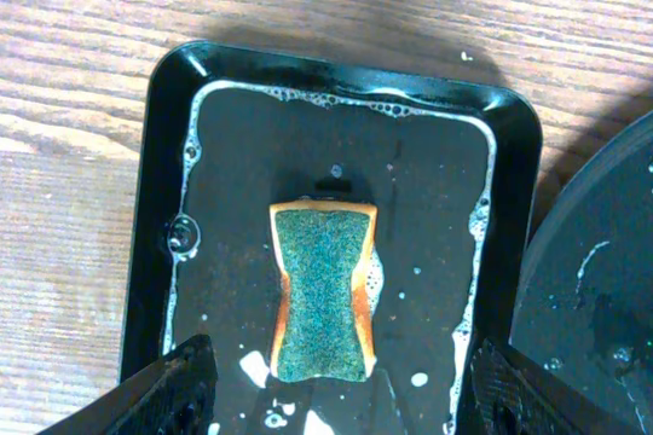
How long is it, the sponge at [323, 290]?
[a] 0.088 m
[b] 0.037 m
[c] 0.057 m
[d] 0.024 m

a

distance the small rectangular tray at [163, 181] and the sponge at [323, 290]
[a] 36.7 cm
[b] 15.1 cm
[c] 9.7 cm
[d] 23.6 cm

c

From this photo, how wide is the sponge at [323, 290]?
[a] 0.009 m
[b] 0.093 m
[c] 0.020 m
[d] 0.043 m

d

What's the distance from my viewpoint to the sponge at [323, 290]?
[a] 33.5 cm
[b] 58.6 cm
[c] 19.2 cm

c

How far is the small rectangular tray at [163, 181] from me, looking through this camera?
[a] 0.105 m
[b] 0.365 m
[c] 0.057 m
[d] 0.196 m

d

